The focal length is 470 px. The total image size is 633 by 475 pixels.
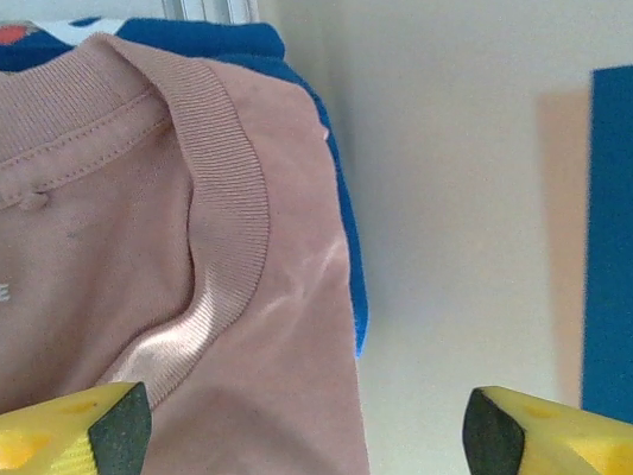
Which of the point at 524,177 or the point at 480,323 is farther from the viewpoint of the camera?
the point at 480,323

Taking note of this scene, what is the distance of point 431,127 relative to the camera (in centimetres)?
18.4

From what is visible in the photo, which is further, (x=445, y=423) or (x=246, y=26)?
(x=445, y=423)

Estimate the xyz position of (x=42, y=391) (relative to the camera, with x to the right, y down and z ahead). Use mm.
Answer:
(-74, 42, 122)

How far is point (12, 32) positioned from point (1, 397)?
0.342 feet

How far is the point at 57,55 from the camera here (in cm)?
13.8

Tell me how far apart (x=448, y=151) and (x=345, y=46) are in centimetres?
7.0

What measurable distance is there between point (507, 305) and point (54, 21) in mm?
184

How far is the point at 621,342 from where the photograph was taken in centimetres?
14.9

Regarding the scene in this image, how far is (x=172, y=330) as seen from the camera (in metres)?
0.13

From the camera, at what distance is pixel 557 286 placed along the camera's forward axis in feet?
0.53

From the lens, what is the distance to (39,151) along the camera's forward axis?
12.1 cm

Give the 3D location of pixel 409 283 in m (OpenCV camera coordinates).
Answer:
(0.042, 0.021, 0.216)

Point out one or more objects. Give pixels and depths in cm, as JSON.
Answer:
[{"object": "blue garment", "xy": [208, 36], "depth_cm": 16.7}, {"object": "t-shirt", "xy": [101, 264], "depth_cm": 13.2}]

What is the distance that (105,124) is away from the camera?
0.428 ft

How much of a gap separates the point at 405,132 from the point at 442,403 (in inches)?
4.92

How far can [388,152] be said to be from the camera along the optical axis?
20.4 cm
